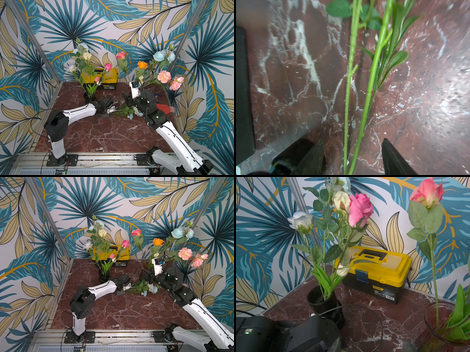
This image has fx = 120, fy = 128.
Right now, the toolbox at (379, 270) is 0.396 m from the gripper tips.
